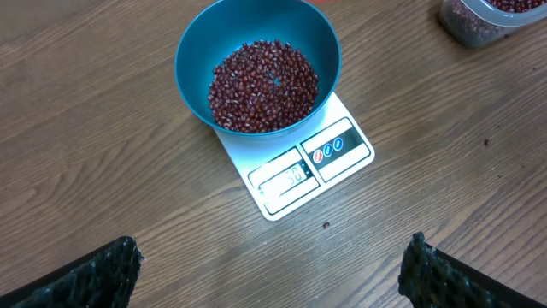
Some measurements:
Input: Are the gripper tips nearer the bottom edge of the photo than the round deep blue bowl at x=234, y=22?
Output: yep
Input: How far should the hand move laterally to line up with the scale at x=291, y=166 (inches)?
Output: right: 0.8 in
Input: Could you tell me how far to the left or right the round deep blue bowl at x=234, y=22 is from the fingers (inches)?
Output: left: 1.8 in
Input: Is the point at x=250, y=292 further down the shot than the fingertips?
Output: yep
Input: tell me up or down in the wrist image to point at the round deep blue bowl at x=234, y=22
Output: up
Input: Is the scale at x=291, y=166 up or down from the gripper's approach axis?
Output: down
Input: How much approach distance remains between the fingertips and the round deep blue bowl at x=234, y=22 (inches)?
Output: 11.3 in
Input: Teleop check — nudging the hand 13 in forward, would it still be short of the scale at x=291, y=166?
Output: nope
